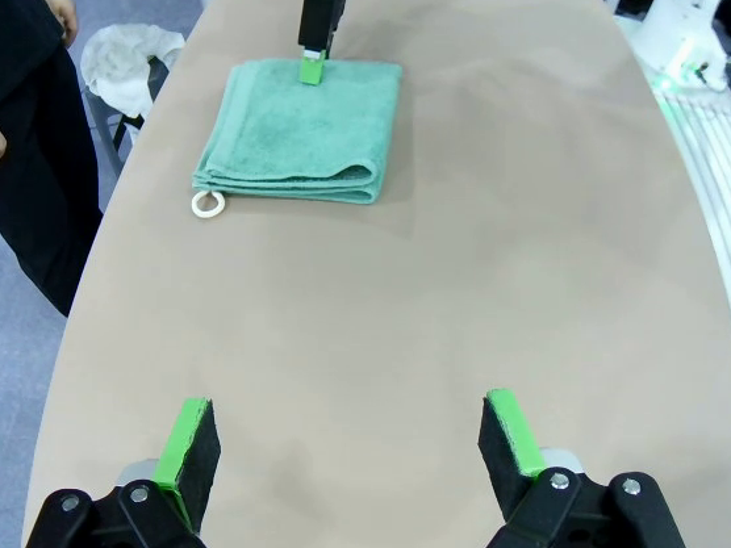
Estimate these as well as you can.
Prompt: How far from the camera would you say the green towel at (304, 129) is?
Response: Approximately 452 millimetres

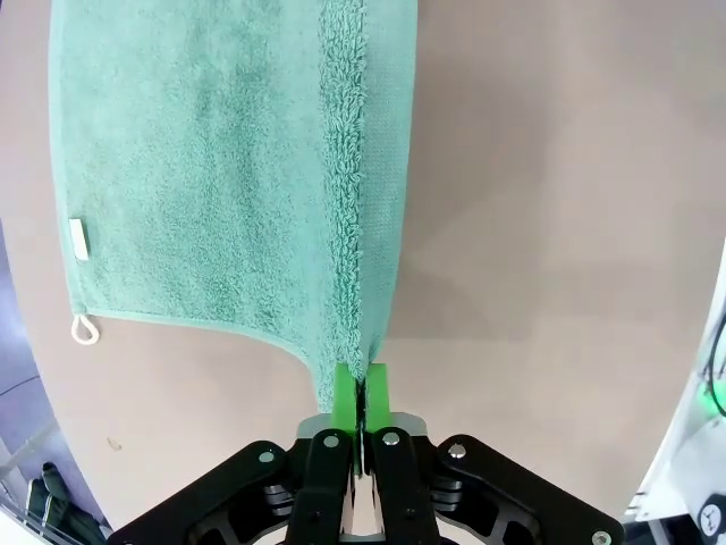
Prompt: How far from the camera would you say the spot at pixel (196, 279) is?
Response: Approximately 262 millimetres

